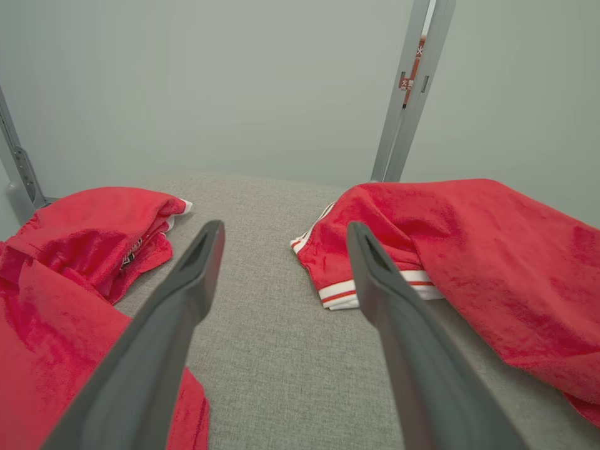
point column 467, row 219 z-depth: 27.2 cm
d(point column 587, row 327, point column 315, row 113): 62.7 cm
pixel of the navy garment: not in the image
